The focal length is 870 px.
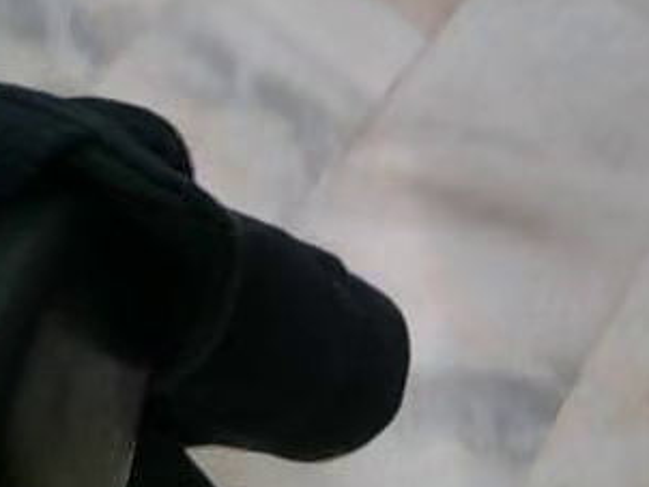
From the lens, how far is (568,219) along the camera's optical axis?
2.754 ft

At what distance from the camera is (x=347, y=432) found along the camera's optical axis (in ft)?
0.433

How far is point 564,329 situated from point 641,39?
0.347 metres

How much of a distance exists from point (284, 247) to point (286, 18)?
0.871m

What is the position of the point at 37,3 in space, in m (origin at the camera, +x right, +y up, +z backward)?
(-0.315, 0.267, -0.967)

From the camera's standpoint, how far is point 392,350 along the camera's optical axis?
14.1cm

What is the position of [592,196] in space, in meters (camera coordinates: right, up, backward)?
(0.268, 0.047, -0.848)

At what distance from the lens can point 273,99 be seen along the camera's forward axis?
90.8 cm

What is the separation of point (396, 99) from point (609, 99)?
22.4cm

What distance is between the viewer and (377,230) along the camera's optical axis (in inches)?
33.27

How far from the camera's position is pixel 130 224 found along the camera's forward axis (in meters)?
0.071

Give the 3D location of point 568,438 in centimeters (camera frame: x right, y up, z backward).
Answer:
(21.5, -17.1, -75.9)

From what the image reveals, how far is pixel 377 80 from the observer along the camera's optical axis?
35.88 inches

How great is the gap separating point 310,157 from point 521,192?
21.4cm

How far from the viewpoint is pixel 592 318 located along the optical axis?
80.1 centimetres

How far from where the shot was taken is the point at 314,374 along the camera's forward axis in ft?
0.391

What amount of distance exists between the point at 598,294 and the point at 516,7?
341 mm
